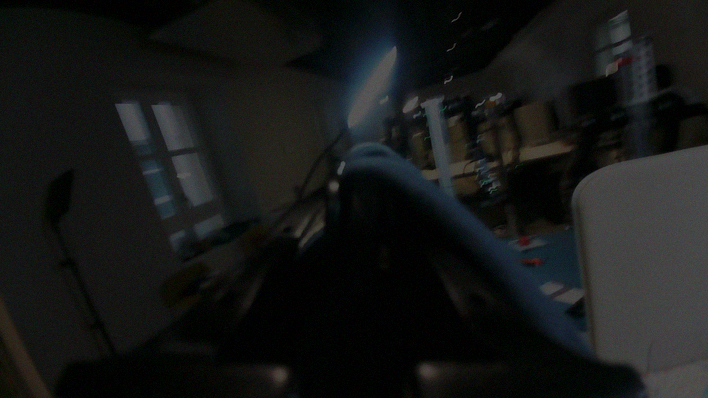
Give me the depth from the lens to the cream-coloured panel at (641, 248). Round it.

That's 0.5 m.

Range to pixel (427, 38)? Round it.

Approximately 3.8 m.

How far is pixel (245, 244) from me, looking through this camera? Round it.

It's 2.5 m away.

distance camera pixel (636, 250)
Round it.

Maybe 0.5 m.

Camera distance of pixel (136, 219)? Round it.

2.0 m or so.

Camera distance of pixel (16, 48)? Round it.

The depth is 1.7 m.

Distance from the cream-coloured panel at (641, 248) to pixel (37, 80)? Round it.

Straight line: 2.8 m.

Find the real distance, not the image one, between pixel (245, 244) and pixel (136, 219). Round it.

Just about 0.8 m.

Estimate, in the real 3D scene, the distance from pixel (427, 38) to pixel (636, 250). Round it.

I'd say 3.9 m.

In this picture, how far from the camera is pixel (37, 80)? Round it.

Its depth is about 1.7 m.

